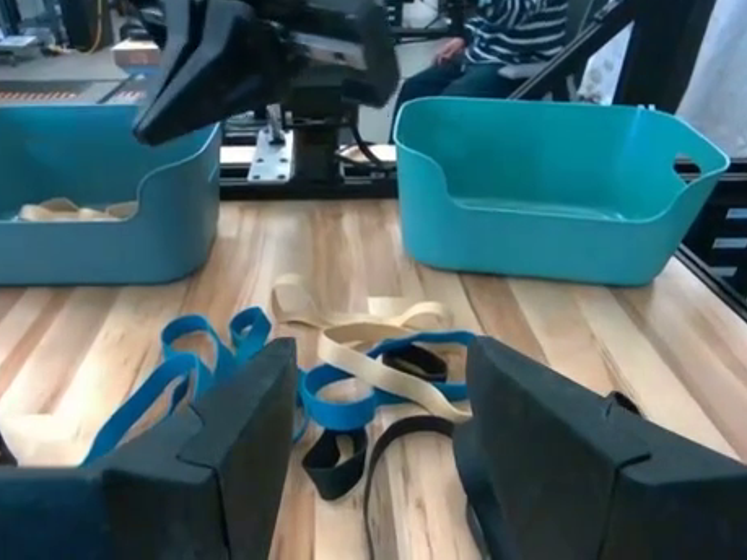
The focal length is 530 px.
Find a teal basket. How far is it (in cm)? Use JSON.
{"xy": [544, 194], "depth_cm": 62.2}
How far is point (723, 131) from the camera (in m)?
2.54
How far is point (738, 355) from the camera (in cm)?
40.6
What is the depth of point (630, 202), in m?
0.58
